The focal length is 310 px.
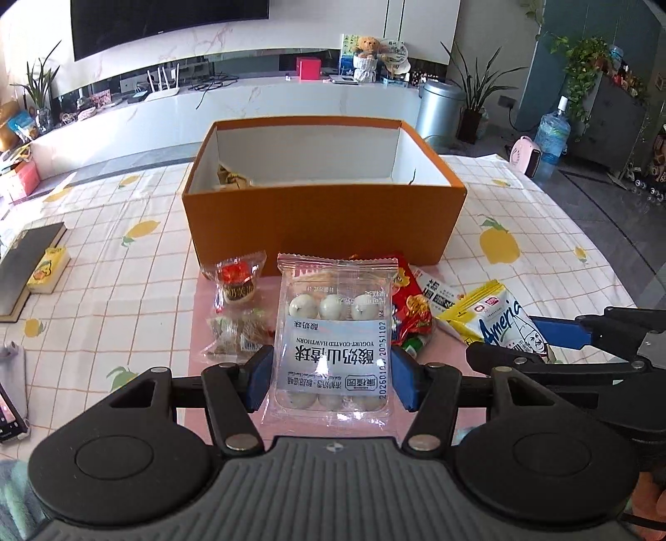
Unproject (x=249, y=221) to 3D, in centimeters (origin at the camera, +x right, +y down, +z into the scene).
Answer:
(-8.1, -5.5, 28.7)

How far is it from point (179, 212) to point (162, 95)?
1415 millimetres

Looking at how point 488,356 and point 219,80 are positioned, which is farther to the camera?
point 219,80

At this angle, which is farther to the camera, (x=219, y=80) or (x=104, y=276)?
(x=219, y=80)

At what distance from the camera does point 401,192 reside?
292 mm

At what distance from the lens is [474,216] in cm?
47.2

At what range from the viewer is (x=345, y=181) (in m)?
0.496

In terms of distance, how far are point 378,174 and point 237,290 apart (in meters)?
0.334

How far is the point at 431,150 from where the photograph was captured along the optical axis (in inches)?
14.48

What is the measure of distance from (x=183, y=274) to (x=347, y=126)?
0.315 meters

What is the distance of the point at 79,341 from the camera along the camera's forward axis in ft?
0.846

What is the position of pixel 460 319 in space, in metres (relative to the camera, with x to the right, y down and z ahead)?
(0.077, 0.025, 0.178)

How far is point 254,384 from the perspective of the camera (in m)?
0.106

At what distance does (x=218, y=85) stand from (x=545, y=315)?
1.771 m

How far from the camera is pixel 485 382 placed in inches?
3.61

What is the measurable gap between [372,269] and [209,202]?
178 mm

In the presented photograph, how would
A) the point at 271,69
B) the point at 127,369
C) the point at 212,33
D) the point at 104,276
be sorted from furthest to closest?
1. the point at 271,69
2. the point at 212,33
3. the point at 104,276
4. the point at 127,369

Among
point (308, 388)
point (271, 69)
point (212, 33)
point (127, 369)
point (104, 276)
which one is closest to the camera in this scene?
point (308, 388)

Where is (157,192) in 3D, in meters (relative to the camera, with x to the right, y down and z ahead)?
(-0.302, -0.147, 0.456)

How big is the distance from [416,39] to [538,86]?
1190 mm

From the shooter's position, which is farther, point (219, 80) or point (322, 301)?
point (219, 80)

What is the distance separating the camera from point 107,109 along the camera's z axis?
1229mm

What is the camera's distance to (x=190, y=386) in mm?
89
